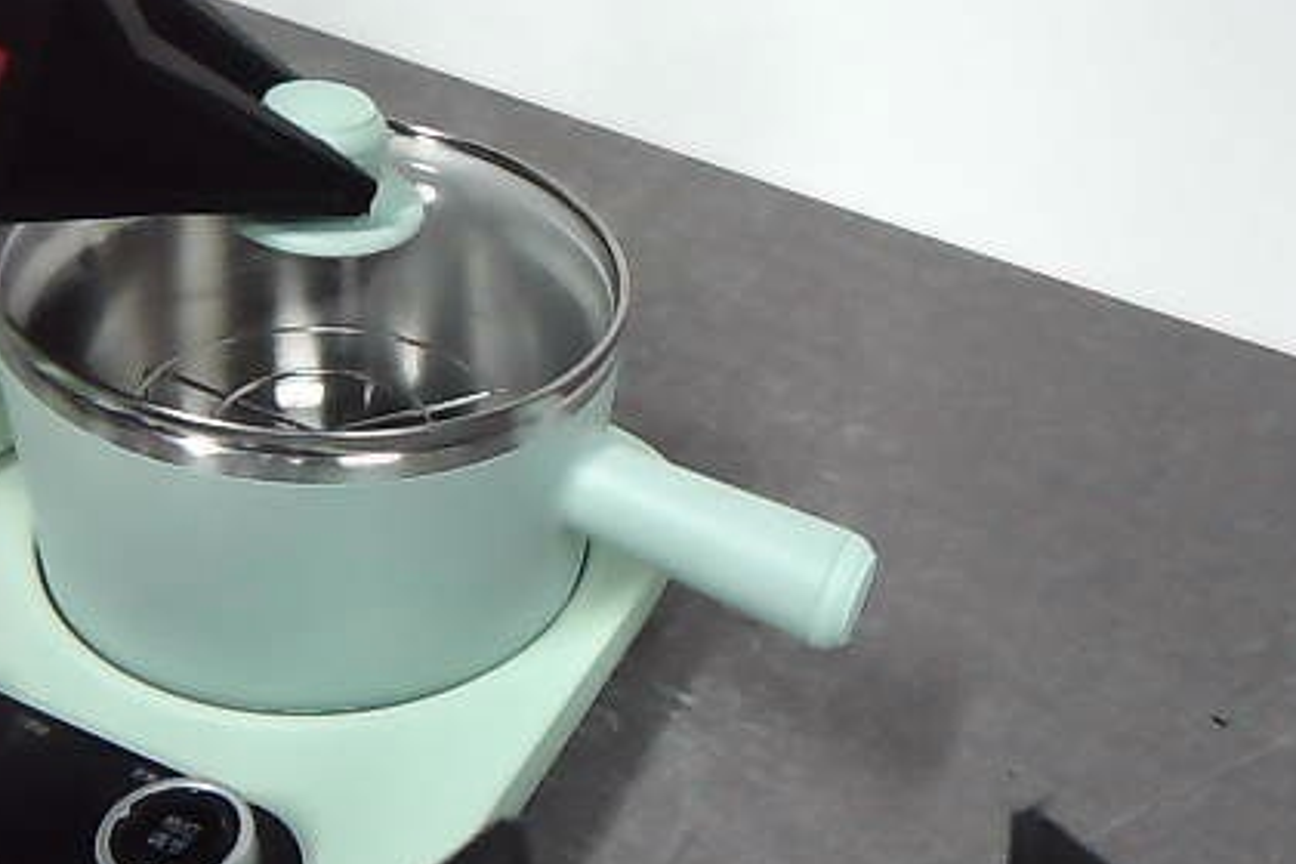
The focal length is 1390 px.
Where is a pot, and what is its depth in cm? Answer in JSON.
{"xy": [325, 473], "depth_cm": 31.4}
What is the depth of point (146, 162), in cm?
31.6
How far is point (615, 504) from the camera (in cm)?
36.2
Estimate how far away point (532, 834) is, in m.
0.416
